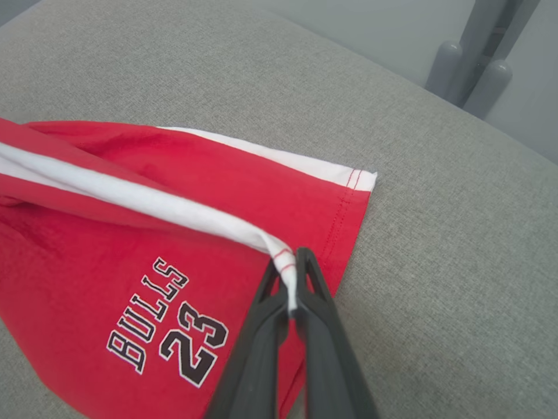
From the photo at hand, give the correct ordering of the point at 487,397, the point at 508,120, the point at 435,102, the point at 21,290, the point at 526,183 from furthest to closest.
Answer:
the point at 508,120
the point at 435,102
the point at 526,183
the point at 21,290
the point at 487,397

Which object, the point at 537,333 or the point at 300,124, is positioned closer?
the point at 537,333

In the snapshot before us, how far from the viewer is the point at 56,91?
0.282 metres

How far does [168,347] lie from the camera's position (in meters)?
0.144

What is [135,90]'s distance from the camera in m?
0.267

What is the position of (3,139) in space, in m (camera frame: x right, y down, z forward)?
(-0.181, -0.046, 0.191)

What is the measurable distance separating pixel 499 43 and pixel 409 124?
0.317 meters

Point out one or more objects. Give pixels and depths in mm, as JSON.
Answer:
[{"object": "grey upright post", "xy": [469, 59], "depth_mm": 438}]

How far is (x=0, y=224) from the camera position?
7.15 inches

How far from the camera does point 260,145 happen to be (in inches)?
8.79

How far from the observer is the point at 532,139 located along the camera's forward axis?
43.8 centimetres

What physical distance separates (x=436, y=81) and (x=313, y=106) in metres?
0.361

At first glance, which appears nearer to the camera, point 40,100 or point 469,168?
point 469,168

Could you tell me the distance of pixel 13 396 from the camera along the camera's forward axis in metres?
0.167

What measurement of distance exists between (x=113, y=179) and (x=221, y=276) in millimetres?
82

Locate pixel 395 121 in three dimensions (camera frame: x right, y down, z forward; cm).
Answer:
(9.2, -7.0, 23.1)

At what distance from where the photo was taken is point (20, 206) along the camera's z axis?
0.192m

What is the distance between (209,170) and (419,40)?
1.505 feet
